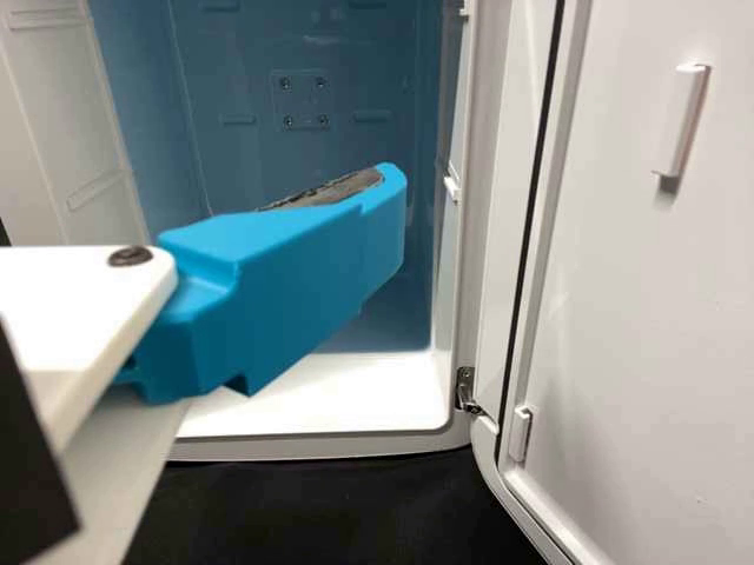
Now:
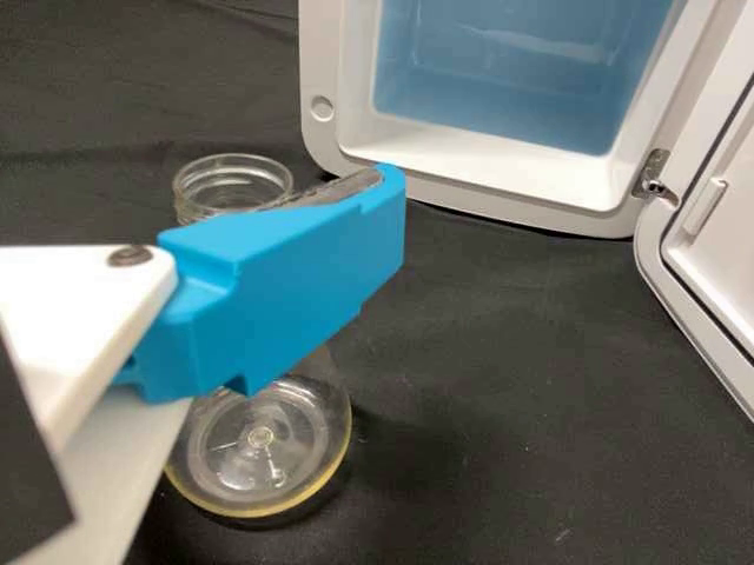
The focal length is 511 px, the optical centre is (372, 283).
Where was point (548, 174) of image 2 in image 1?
[372, 391]
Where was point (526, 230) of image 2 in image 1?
[360, 461]
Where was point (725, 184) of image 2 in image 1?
[529, 414]
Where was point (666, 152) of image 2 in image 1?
[471, 369]
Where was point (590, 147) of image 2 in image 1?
[408, 339]
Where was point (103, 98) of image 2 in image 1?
out of view
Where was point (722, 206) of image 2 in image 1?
[535, 434]
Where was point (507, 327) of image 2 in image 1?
out of view
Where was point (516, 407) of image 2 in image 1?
out of view
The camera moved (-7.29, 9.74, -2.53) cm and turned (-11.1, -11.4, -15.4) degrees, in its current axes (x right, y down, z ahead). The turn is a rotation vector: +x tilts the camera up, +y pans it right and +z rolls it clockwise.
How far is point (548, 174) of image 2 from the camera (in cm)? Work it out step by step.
Same point in image 1: (372, 391)
Lens distortion: small
Corrected for the turn = (372, 391) rotated by (11.1, 11.4, 15.4) degrees = (457, 302)
Disparity in y = 302 − 174 = 128 px
Pixels from centre = 302 − 283 = 19 px
Depth = (focal length × move down − pixels from centre × move ahead) / disparity = (511 × 9.74 − 19 × (-2.53)) / 128 = (4977.14 − (-48.07)) / 128 = 5025.21 / 128 = 39.3 cm
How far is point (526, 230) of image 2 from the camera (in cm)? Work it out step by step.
Same point in image 1: (360, 461)
Lens distortion: small
Corrected for the turn = (360, 461) rotated by (11.1, 11.4, 15.4) degrees = (427, 362)
Disparity in y = 362 − 230 = 132 px
Pixels from centre = 362 − 283 = 79 px
Depth = (focal length × move down − pixels from centre × move ahead) / disparity = (511 × 9.74 − 79 × (-2.53)) / 132 = (4977.14 − (-199.87)) / 132 = 5177.01 / 132 = 39.2 cm
